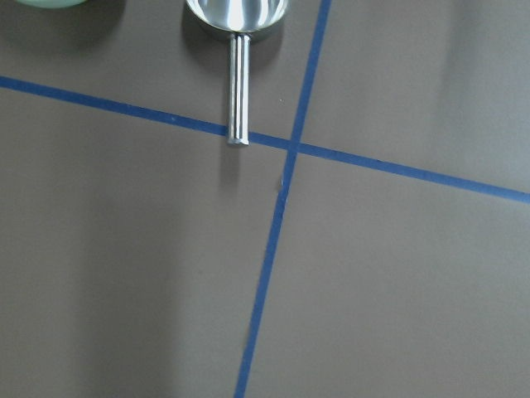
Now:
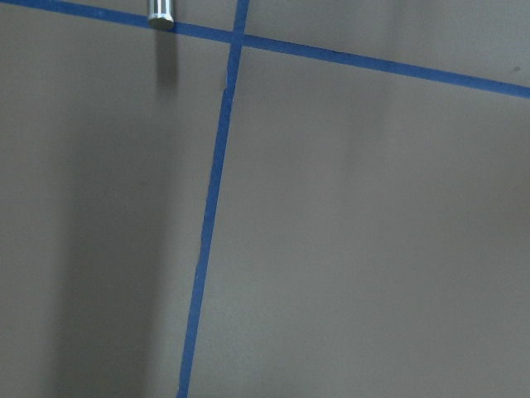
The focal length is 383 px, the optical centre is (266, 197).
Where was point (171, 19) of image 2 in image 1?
[247, 143]
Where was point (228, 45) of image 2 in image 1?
[285, 151]
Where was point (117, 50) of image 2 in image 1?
[186, 153]
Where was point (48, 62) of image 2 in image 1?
[123, 160]
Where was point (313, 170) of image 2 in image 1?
[355, 265]
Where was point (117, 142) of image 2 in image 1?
[180, 234]
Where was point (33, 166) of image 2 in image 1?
[102, 253]
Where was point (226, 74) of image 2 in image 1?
[282, 177]
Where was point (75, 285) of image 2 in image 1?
[133, 364]
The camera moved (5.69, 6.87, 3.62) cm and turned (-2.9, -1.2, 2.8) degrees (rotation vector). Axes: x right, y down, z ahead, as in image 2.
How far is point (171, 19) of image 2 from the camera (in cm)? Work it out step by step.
Match in image 1: (247, 143)
Lens distortion: small
Corrected for the turn = (247, 143) rotated by (2.9, 1.2, -2.8) degrees = (252, 124)
Parallax in y = 124 − 19 = 105 px
Pixels from centre = 124 − 197 = -73 px
Depth = (focal length × move down − pixels from centre × move ahead) / parallax = (383 × 6.87 − (-73) × 3.62) / 105 = (2631.21 − (-264.26)) / 105 = 2895.47 / 105 = 27.6 cm
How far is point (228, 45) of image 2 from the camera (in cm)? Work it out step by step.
Match in image 1: (285, 151)
Lens distortion: small
Corrected for the turn = (285, 151) rotated by (2.9, 1.2, -2.8) degrees = (290, 130)
Parallax in y = 130 − 45 = 85 px
Pixels from centre = 130 − 197 = -67 px
Depth = (focal length × move down − pixels from centre × move ahead) / parallax = (383 × 6.87 − (-67) × 3.62) / 85 = (2631.21 − (-242.54)) / 85 = 2873.75 / 85 = 33.8 cm
